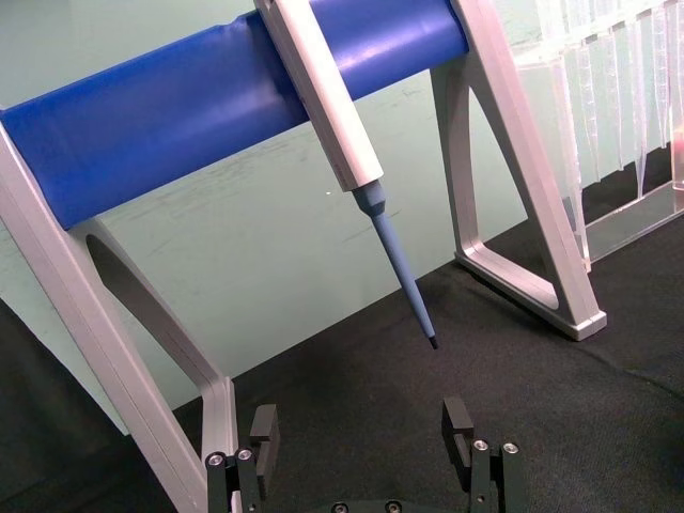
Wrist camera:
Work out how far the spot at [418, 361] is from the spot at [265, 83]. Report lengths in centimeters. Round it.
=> 23 cm.
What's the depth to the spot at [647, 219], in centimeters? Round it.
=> 38 cm.
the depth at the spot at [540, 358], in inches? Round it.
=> 11 in.
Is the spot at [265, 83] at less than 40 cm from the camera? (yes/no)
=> Yes.
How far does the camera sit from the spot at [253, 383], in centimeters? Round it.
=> 40 cm.
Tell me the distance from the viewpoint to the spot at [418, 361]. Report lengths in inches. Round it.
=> 13 in.
